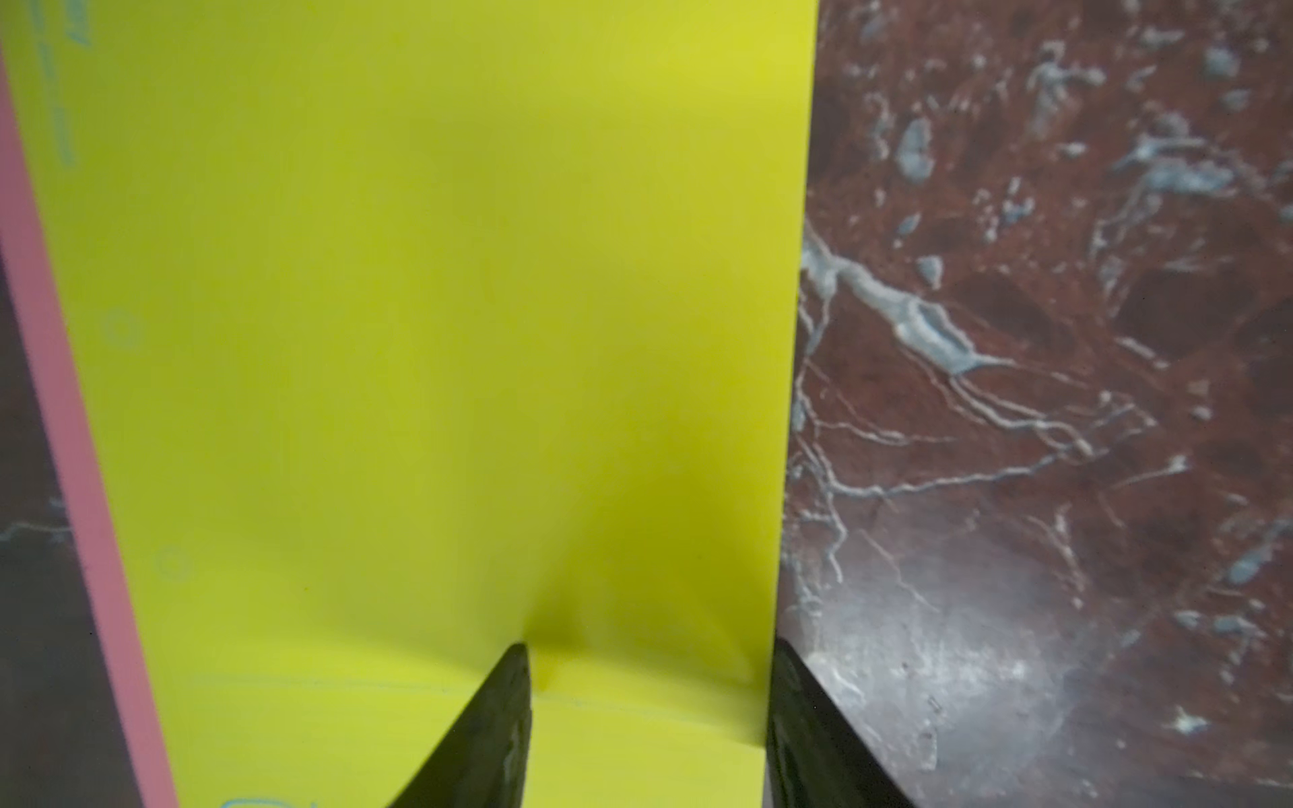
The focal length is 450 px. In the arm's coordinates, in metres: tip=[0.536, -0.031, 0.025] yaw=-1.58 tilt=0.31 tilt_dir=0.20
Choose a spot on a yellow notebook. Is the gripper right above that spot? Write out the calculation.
Yellow notebook: pixel (419, 248)
Where the gripper would land: (645, 657)
Error right in the image ≈ -0.041 m
Error up in the image ≈ 0.078 m
Image right, in the arm's axes = (cos(yaw), sin(yaw)) = (cos(-1.58), sin(-1.58)) = (-0.009, -1.000)
Image up, in the arm's axes = (-sin(yaw), cos(yaw)) = (1.000, -0.009)
Move = error right × image right + error up × image up = -0.041 × (-0.009, -1.000) + 0.078 × (1.000, -0.009) = (0.078, 0.040) m
Goal = tip + move = (0.536, -0.031) + (0.078, 0.040) = (0.614, 0.009) m
Distance to move = √(0.078² + 0.040²) = 0.088 m
Lined up (within 0.02 m)? 0.088 ≥ 0.02, so no
